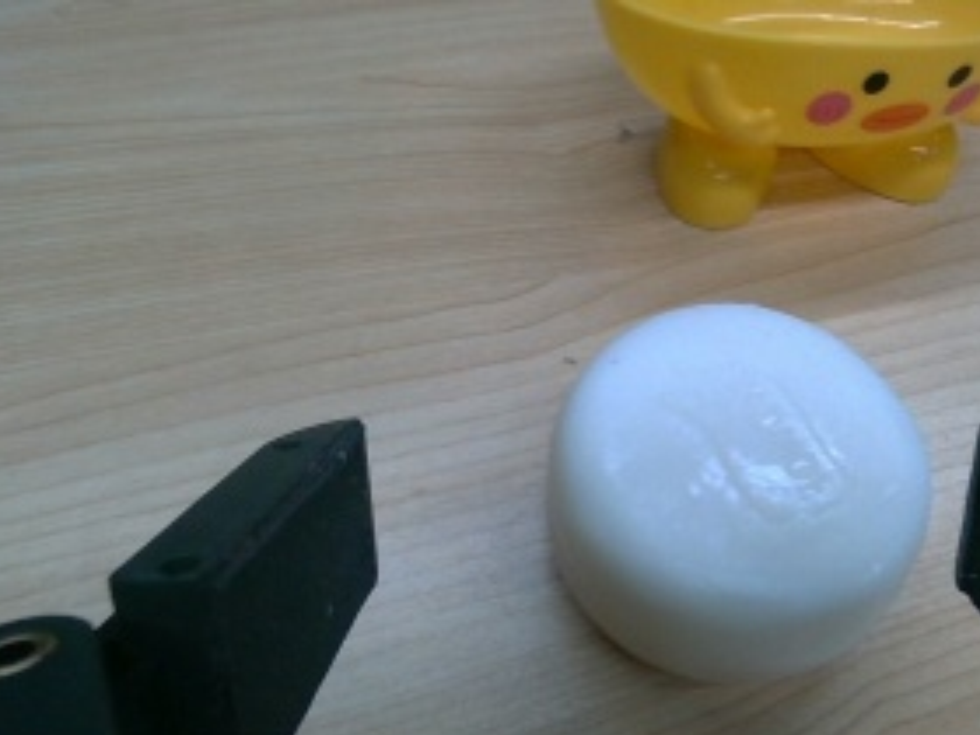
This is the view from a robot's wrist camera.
To slide the puck away from the centre of the photo, which side of it should you push on, right or left?
Answer:
left
If I poke the puck on its left side, will it slide toward the centre of the photo?
Answer:
no
